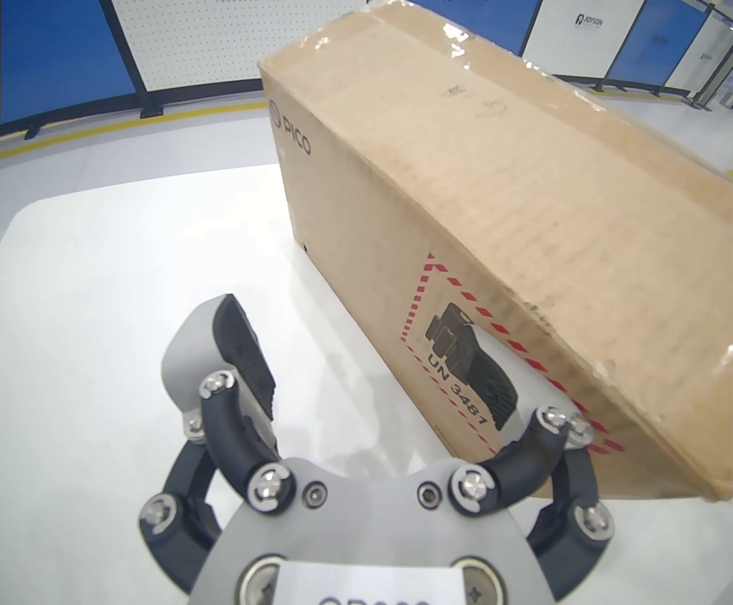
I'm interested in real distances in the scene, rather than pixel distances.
Straight-line distance, pixel 607,91 to pixel 211,448: 15.2 ft.
Pixel 593,34 sits deeper in the scene than pixel 211,448, by 7.2 ft.
Relative to the camera, pixel 153,57 sits at a depth of 4.7 ft.
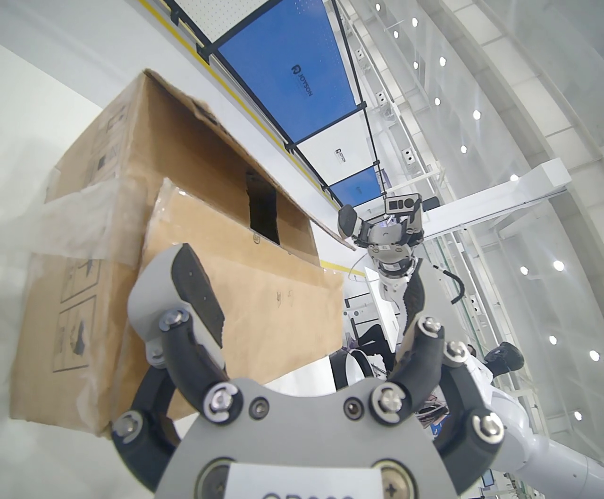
Straight-line distance, pixel 144,234 to pixel 356,81: 9.8 ft.
Pixel 80,75 sits deeper in the scene than pixel 144,234, by 2.3 ft.
Relative to the camera, pixel 378,121 sits at a depth of 23.7 ft.
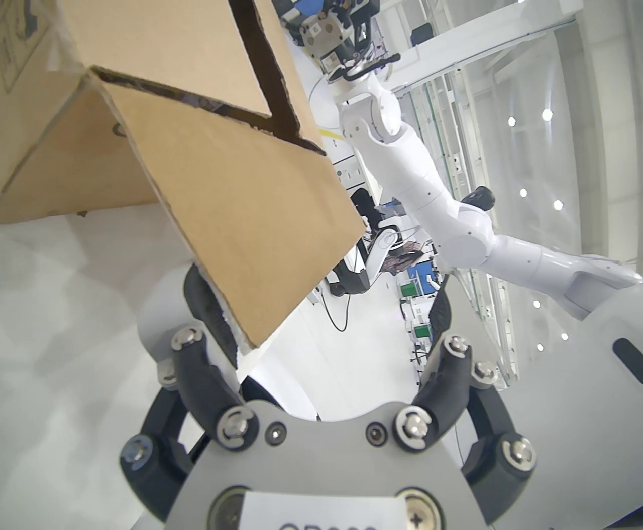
Straight-line distance, pixel 571,86 to pixel 326,321: 27.9 ft.
Pixel 464,17 sits deeper in the scene than pixel 326,321, by 11.7 ft.
Relative to the camera, pixel 280,2 sits at a depth of 1.1 ft.
